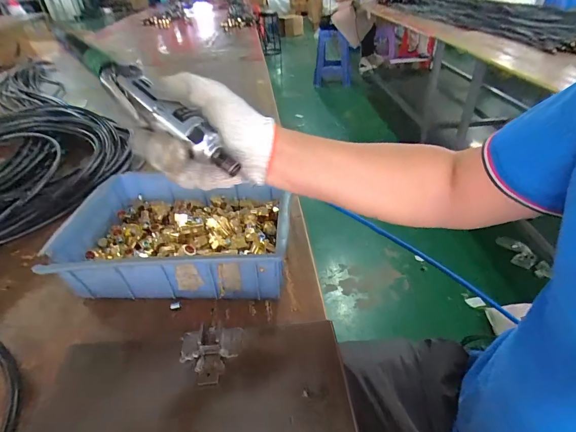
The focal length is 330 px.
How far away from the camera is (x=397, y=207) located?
1.293ft

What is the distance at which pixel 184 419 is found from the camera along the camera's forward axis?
0.31 metres

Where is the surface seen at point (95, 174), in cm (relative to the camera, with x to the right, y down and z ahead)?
(-39.0, -8.4, 67.9)

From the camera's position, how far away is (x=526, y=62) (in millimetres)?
1437

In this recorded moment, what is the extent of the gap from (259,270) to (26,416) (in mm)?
263

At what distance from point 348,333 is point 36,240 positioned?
1076 mm

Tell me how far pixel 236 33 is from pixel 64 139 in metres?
2.03

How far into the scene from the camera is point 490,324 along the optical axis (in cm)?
127.1

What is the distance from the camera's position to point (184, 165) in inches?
13.07

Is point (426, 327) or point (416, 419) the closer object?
point (416, 419)

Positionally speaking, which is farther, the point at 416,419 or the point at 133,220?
the point at 133,220

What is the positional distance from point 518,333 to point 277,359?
0.24 m

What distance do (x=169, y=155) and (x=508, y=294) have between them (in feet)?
5.40

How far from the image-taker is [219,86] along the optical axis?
338 mm

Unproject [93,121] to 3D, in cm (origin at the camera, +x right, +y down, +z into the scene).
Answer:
(-48.1, -23.2, 82.6)

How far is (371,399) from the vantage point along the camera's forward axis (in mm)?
504

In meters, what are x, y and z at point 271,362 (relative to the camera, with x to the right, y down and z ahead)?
(-0.017, 0.152, 0.347)

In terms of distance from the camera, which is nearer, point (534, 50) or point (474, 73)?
point (534, 50)

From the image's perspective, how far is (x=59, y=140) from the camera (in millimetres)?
806

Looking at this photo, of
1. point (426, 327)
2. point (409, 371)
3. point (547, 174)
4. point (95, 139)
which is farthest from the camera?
point (426, 327)

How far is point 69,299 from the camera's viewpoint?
1.454ft

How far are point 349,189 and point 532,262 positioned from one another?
4.874 feet

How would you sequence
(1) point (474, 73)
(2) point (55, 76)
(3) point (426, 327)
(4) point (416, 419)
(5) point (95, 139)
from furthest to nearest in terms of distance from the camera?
(1) point (474, 73), (2) point (55, 76), (3) point (426, 327), (5) point (95, 139), (4) point (416, 419)
